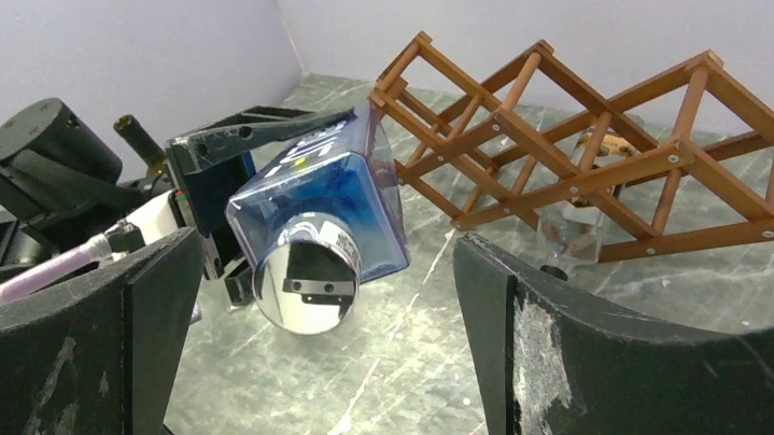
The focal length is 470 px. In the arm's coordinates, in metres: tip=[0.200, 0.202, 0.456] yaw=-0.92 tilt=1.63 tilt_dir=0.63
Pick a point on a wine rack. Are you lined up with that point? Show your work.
Wine rack: at (678, 154)
Going straight down, the gripper lands at: (345, 270)
Offset right in the picture ≈ 0.217 m
Offset up in the picture ≈ 0.188 m
Picture right, in the arm's axes = (cos(yaw), sin(yaw)) = (cos(-0.92), sin(-0.92)) = (0.606, -0.796)
Picture up, in the arm's axes = (-sin(yaw), cos(yaw)) = (0.796, 0.606)
Move = offset right · picture right + offset up · picture up = 0.217 · (0.606, -0.796) + 0.188 · (0.796, 0.606) = (0.281, -0.059) m
New position = tip + move = (0.200, 0.202) + (0.281, -0.059) = (0.481, 0.143) m
Distance to move = √(0.281² + (-0.059)²) = 0.287 m
Lined up (within 0.02 m)? 0.287 ≥ 0.02, so no
